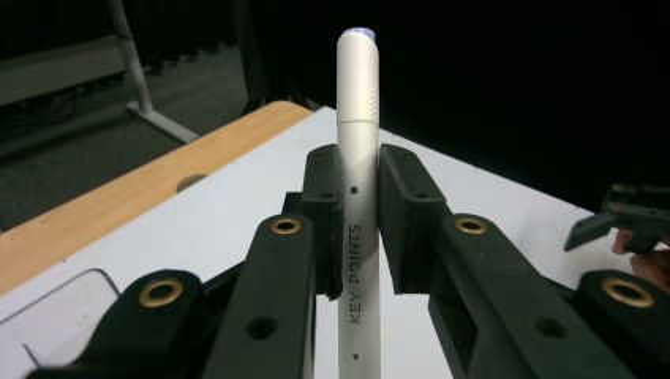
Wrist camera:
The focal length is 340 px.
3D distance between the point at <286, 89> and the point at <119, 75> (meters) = 1.2
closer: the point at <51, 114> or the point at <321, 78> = point at <321, 78>
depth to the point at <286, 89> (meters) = 1.5
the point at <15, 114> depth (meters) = 1.6
